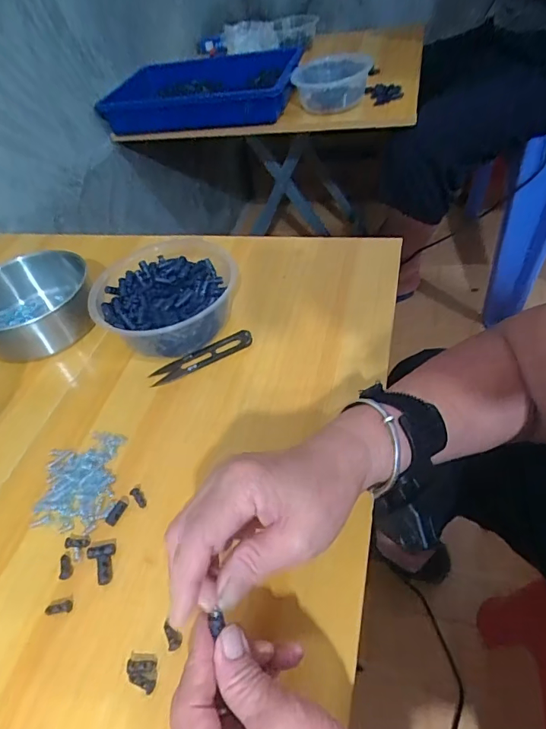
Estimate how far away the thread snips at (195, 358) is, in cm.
43.8
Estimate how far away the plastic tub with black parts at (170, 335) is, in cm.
46.1
